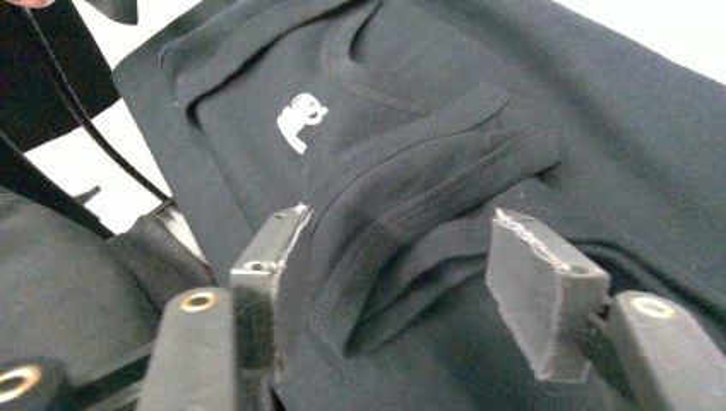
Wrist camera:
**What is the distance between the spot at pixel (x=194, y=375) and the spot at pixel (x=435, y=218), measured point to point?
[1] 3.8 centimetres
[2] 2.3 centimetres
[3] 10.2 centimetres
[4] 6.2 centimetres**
3

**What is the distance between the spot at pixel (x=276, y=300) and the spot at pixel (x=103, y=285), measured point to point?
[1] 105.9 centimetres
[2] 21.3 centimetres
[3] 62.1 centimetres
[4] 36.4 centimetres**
2

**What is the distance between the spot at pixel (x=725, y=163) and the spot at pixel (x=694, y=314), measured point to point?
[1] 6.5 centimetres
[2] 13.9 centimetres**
1

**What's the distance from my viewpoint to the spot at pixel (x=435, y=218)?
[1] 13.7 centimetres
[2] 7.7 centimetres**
1

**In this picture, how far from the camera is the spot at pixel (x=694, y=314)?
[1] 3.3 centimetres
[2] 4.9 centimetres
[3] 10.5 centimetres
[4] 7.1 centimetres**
3

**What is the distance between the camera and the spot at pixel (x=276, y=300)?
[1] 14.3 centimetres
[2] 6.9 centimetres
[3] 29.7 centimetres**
2

